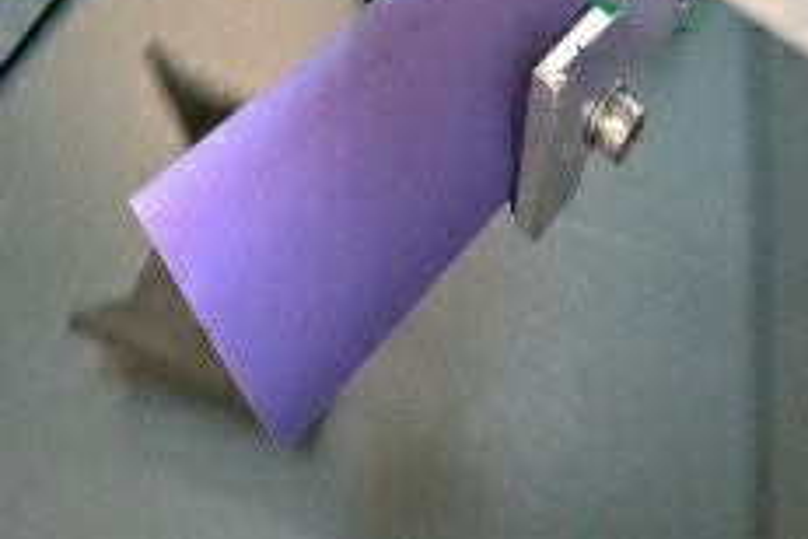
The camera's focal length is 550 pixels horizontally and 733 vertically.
The span of the purple cylinder located at (302, 229) along its longest direction is 0.085 m.
The camera sees the purple cylinder located at (302, 229) at a depth of 0.102 m.
